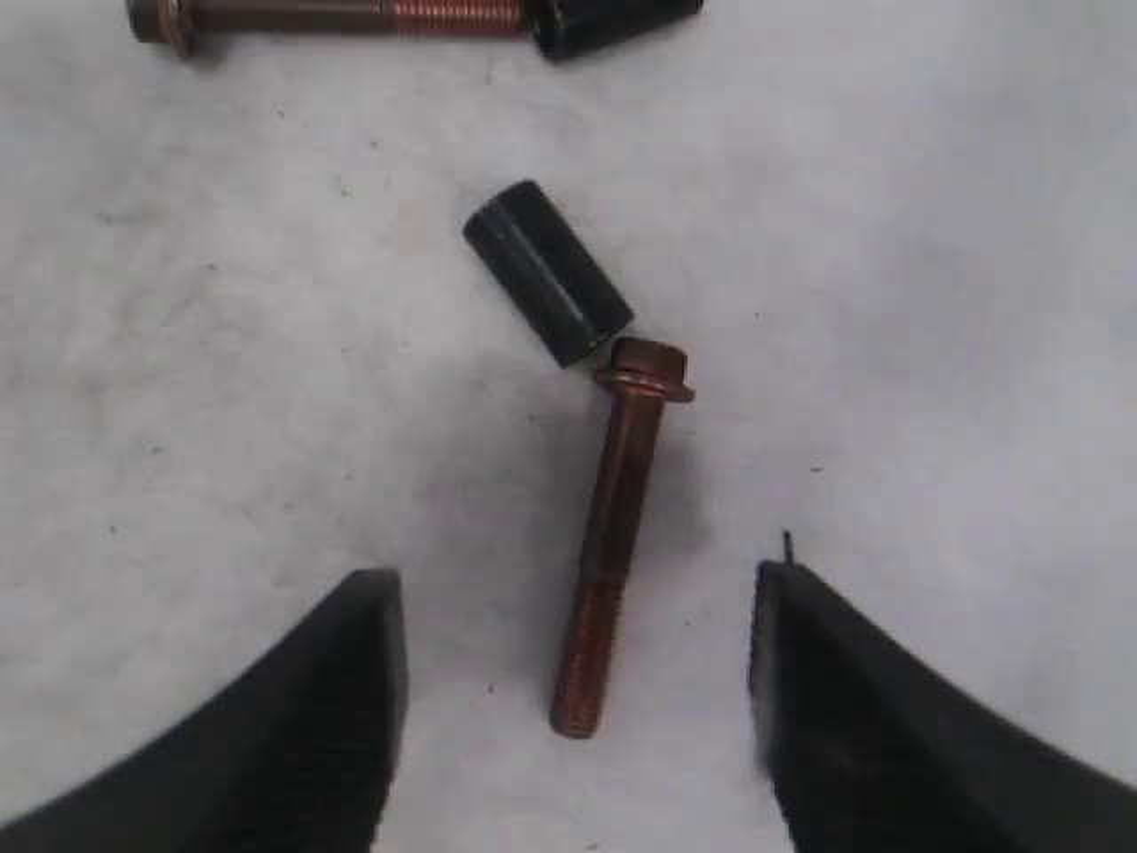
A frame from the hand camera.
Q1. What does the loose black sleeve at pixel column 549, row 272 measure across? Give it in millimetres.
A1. 17

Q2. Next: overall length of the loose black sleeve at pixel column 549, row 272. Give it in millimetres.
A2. 34

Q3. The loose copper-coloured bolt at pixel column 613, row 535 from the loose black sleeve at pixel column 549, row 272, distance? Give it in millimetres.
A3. 51

